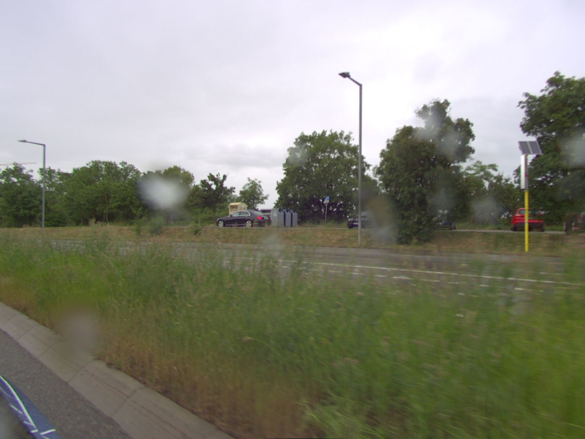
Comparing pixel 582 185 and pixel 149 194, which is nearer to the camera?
pixel 582 185

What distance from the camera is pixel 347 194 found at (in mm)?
35058

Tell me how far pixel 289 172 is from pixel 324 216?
8.38m

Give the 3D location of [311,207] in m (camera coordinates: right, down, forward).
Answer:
(2.27, -1.38, 42.61)

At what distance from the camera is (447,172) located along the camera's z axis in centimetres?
1549

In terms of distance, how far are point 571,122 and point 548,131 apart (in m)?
0.77

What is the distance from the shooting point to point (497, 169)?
29562 millimetres

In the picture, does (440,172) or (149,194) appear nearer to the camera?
(440,172)

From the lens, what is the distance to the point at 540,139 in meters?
15.2

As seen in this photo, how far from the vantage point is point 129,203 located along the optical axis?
1607 inches

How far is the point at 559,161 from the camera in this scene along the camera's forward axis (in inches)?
511

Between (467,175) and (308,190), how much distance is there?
20.7 m

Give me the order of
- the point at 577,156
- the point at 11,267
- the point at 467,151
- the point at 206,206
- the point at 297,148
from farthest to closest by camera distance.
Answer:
the point at 297,148 > the point at 206,206 > the point at 467,151 > the point at 577,156 > the point at 11,267

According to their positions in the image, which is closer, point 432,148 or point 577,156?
point 577,156

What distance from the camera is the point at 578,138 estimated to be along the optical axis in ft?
42.8

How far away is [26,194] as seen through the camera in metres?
53.6

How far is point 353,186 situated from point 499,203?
13145 mm

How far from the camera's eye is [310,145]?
3599 cm

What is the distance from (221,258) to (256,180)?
36728 mm

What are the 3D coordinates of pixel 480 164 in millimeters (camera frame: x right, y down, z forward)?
(15765, -4463, 29847)

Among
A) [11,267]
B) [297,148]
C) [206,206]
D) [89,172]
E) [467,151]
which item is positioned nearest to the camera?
[11,267]

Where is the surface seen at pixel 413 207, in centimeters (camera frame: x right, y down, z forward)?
(581, -54, 1718)

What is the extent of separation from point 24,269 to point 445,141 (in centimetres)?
1524
